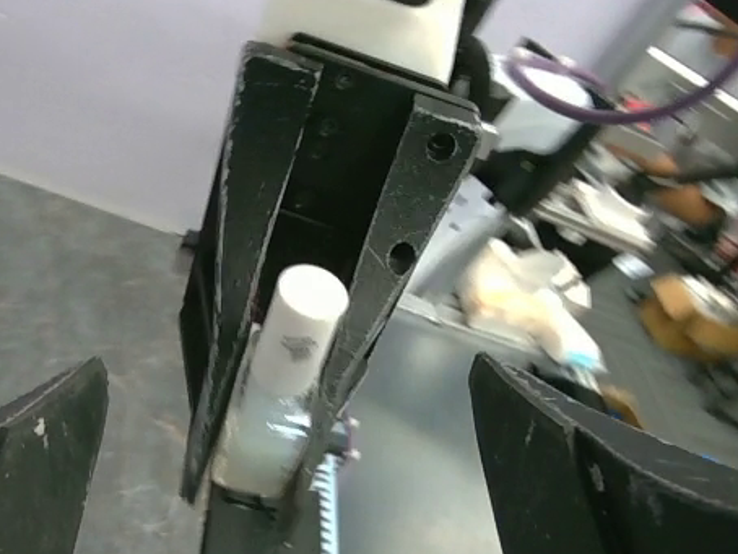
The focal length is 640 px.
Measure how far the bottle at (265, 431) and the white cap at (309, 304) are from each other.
40 mm
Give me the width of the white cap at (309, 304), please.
15 mm
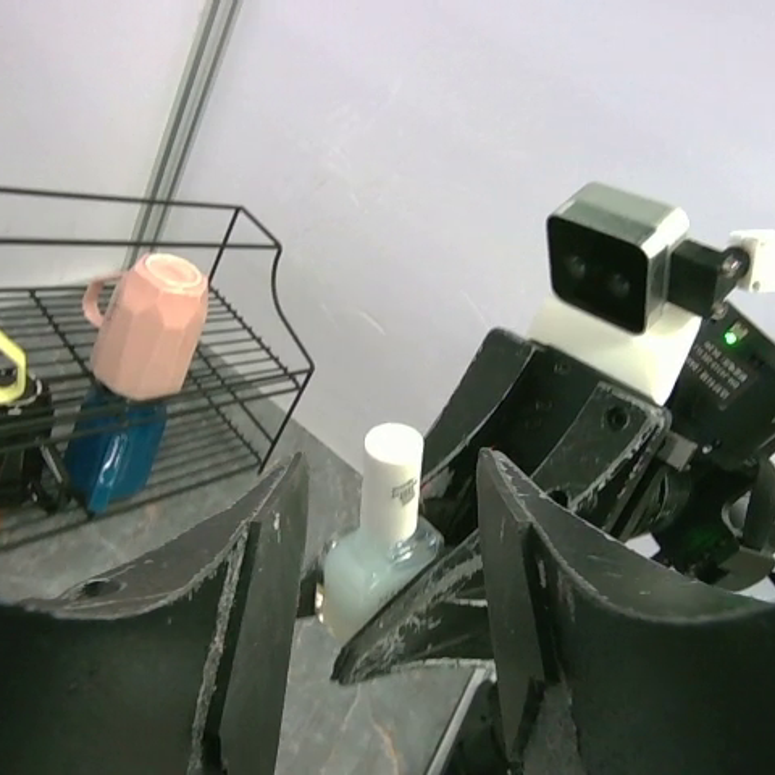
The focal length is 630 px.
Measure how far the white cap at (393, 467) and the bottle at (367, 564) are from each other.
35 mm
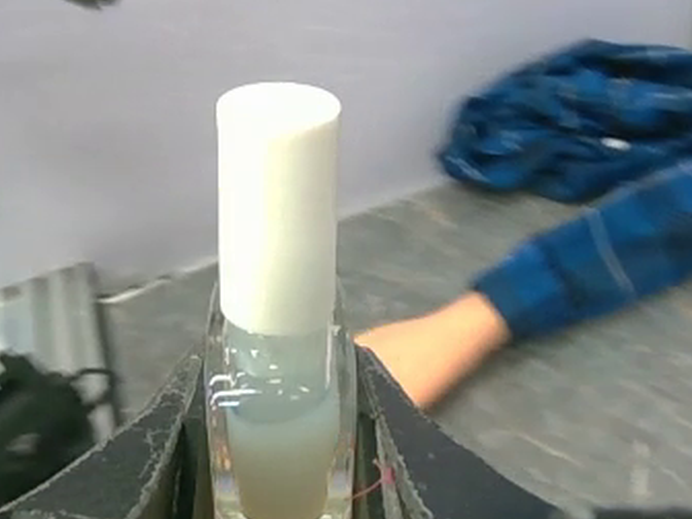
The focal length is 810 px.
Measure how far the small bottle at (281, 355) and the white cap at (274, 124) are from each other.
34 mm
